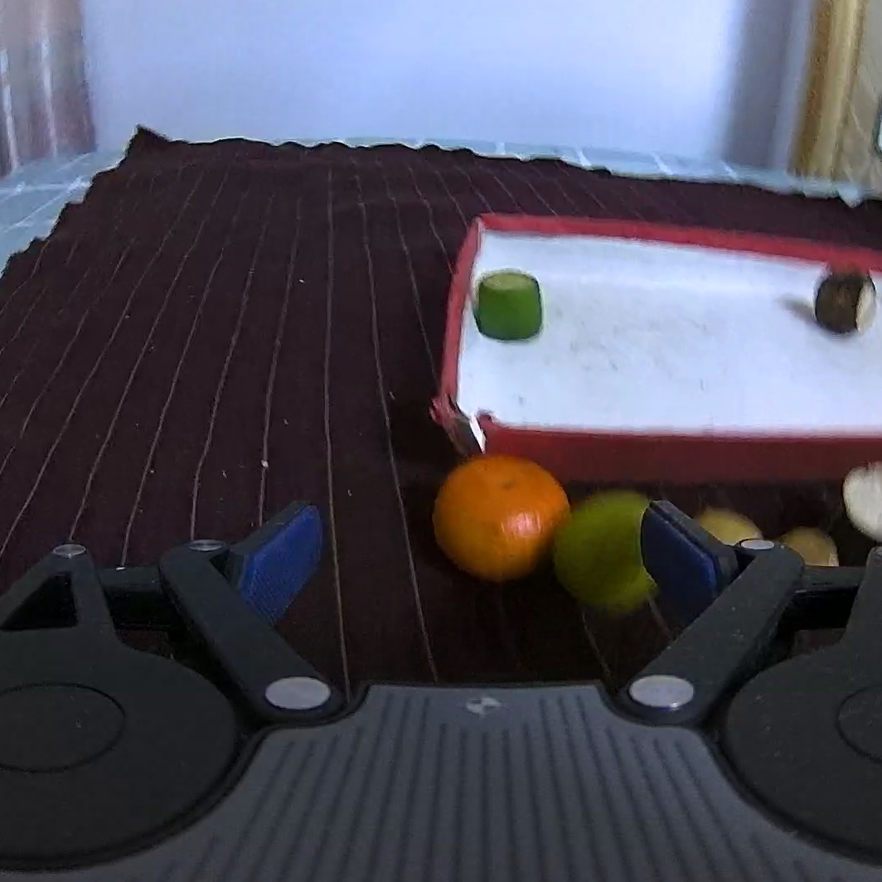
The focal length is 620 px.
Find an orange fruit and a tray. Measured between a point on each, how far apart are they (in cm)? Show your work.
Orange fruit: at (498, 511), depth ≈ 18.2 cm
Tray: at (683, 358), depth ≈ 30.9 cm
Offset in the image plane ≈ 10.9 cm
Depth offset = 30.9 - 18.2 = 12.7 cm
Distance = √(offset in the image plane² + depth offset²) = √(10.9² + 12.7²) = 16.7 cm
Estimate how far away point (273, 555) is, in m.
0.109
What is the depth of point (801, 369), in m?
0.304
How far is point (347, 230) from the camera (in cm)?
42.6
